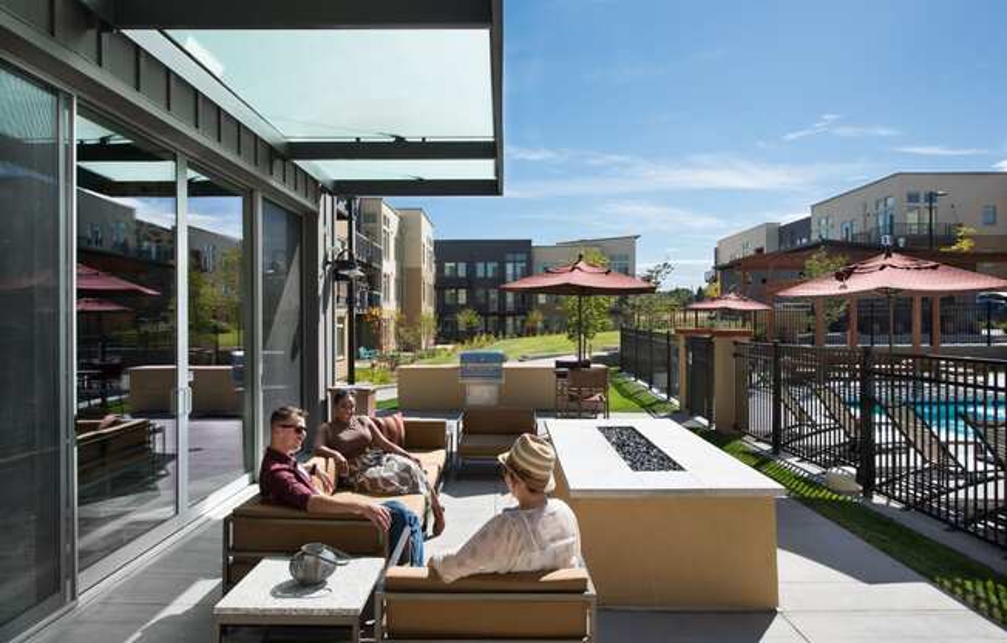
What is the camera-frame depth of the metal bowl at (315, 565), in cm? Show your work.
Edge pixels: (289, 561), (349, 561)
Real size parallel to the image plane ≈ 27.9 cm
Size in the image = 349 - 289 = 60 px
Focal length ≈ 690 px
Depth = focal length × real size / size in the image = 690 × 27.9 / 60 = 320.9 cm
